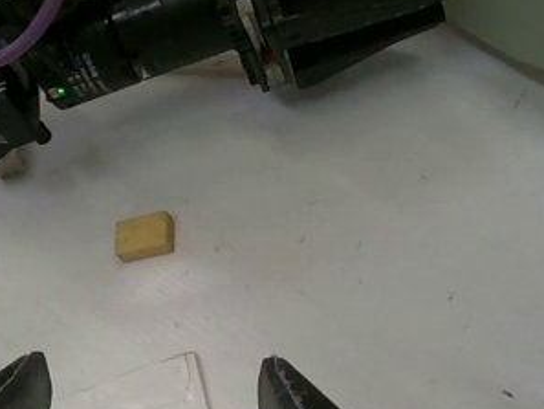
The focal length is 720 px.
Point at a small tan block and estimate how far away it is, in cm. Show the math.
Position in the image: (143, 237)
Edge pixels: (115, 243), (173, 230)
Apparent size = √((173 - 115)² + (243 - 230)²) = 59 px
Actual size ≈ 3.5 cm
Distance = focal length × actual size / apparent size = 720 × 3.5 / 59 = 42.7 cm
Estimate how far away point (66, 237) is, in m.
0.445
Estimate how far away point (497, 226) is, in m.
0.338
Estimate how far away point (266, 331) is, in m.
0.363
